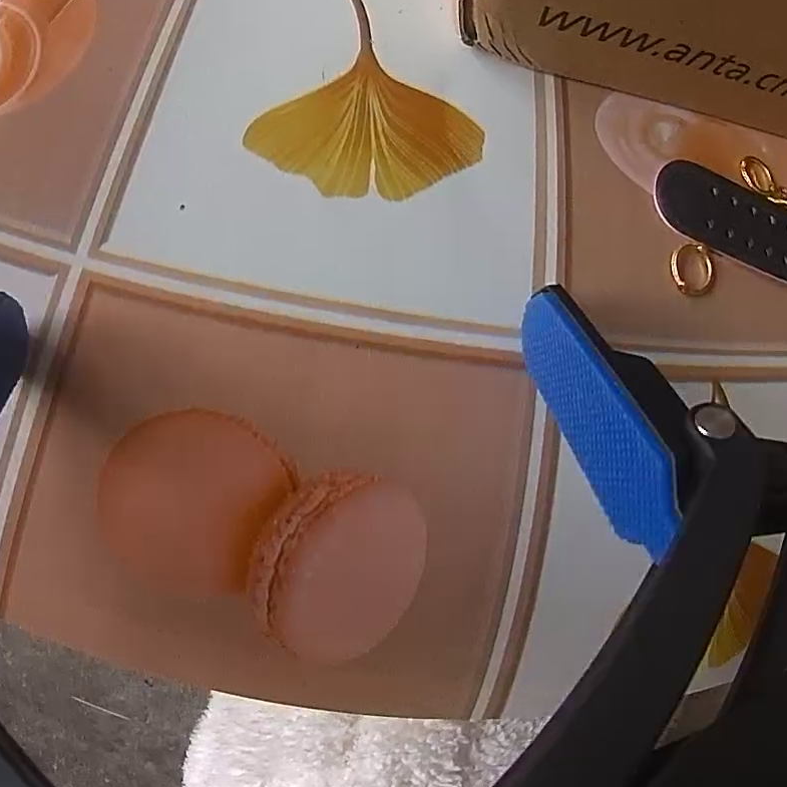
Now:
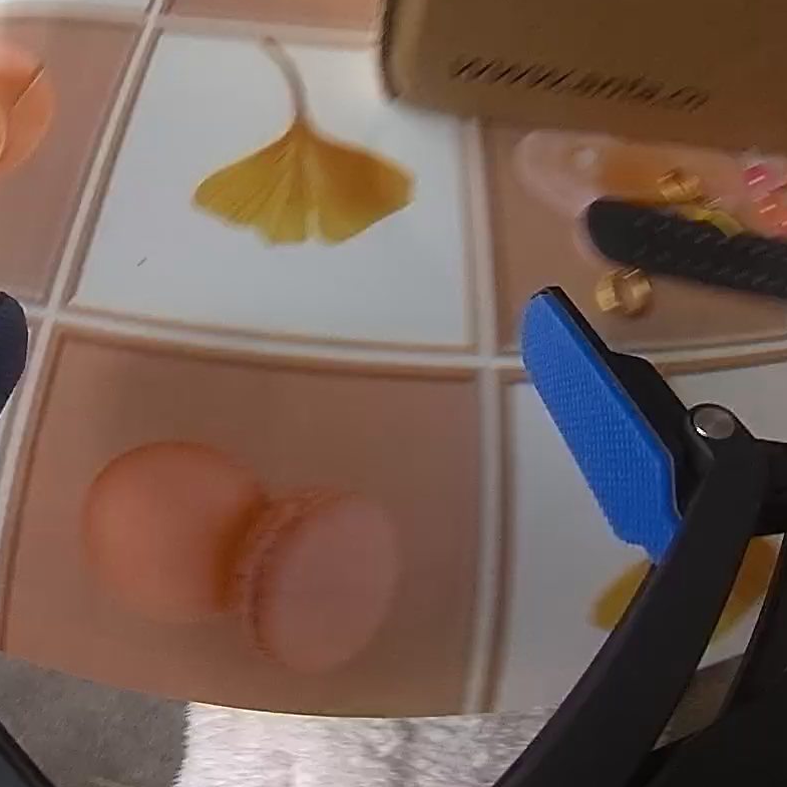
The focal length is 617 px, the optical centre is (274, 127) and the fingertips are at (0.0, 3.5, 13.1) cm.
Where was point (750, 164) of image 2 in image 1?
out of view
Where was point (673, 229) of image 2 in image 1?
[746, 217]
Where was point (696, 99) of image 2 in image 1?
[783, 86]
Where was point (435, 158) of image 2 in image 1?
[509, 112]
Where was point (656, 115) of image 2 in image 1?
[743, 95]
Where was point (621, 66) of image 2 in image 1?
[713, 41]
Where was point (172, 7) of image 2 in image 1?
out of view
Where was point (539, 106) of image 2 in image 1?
[624, 69]
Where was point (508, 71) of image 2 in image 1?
[597, 28]
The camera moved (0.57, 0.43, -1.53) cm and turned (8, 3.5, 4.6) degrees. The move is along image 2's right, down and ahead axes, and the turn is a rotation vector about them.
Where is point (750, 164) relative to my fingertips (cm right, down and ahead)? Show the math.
Match in image 1: out of view, so can't triangulate
Estimated depth ≈ 15.2 cm
Right of the camera ≈ 15.0 cm
Down from the camera ≈ 1.2 cm
From the fingertips = (right, down, depth) − fingertips = (15.0, 1.2, 15.2) − (0.0, 3.5, 13.1) = (15.0, -2.3, 2.1) cm
Between the fingers? no
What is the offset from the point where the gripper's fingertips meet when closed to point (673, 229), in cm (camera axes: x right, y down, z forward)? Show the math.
Match in image 1: (746, 217)
Lens distortion: too large to triangulate
Estimated depth ≈ 13.8 cm
Right of the camera ≈ 10.6 cm
Down from the camera ≈ 2.7 cm
From the fingertips = (right, down, depth) − fingertips = (10.6, 2.7, 13.8) − (0.0, 3.5, 13.1) = (10.6, -0.8, 0.7) cm
Between the fingers? no
